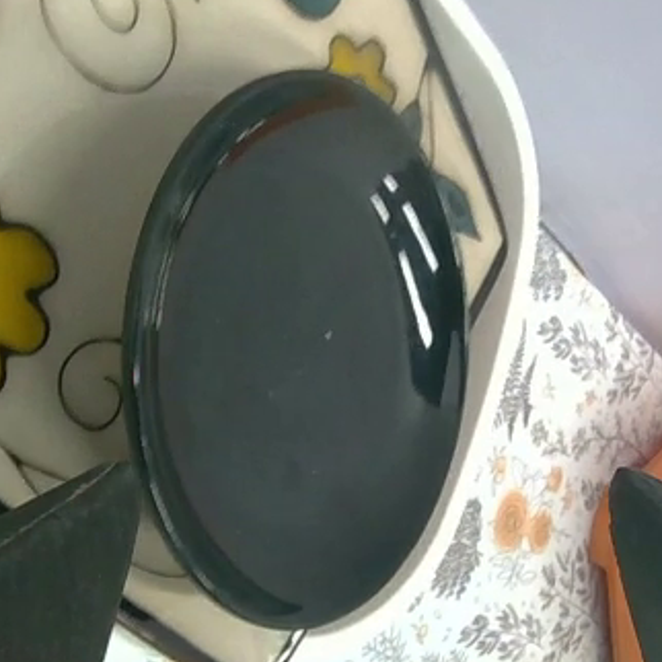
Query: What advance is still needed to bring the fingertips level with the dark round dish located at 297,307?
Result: approx. 0.08 m
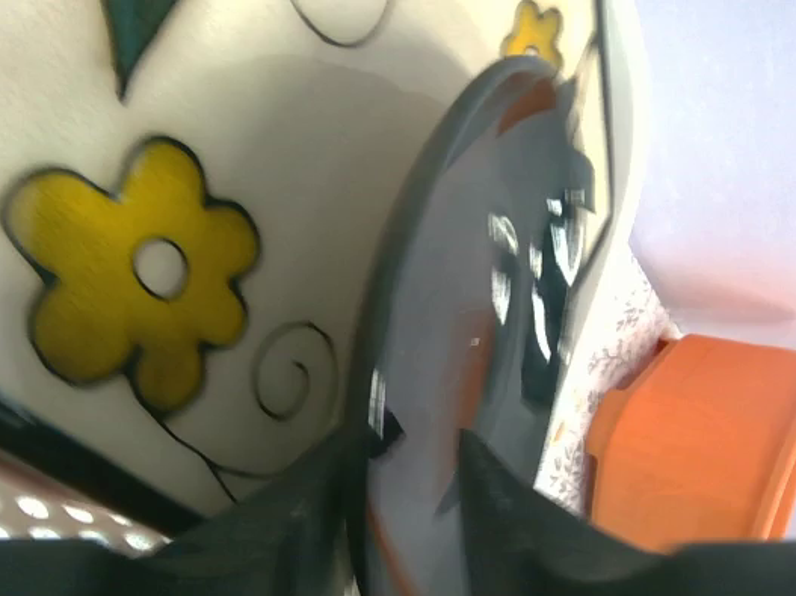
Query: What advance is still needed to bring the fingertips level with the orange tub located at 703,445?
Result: approx. 0.19 m
